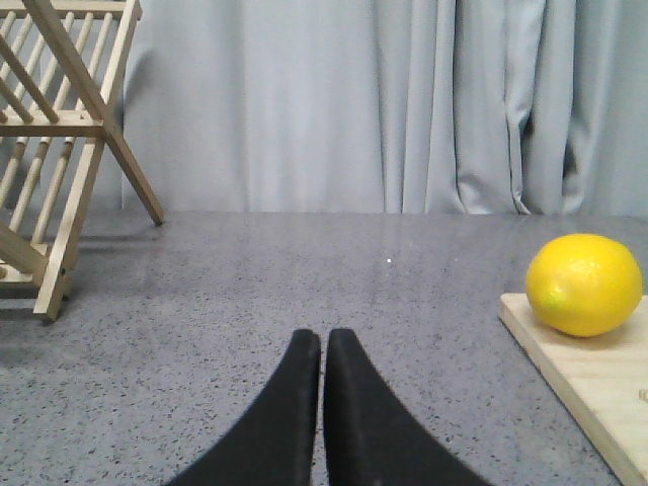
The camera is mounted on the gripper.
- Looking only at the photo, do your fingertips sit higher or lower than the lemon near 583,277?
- The fingertips are lower in the photo.
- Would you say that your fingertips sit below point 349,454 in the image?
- No.
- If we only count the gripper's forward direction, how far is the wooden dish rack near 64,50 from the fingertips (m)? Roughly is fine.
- About 0.31 m along the axis.
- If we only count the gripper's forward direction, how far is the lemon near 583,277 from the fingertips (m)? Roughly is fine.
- About 0.18 m along the axis.
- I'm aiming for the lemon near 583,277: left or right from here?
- I'd say right.
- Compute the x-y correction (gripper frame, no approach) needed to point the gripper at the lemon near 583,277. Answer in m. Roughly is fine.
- In the end effector's frame, pointing the fingers straight at the lemon near 583,277 calls for a shift of 0.16 m to the right and 0.07 m down.
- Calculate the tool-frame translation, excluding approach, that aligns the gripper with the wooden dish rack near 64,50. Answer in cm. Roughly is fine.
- It's 19 cm to the left and 6 cm up.
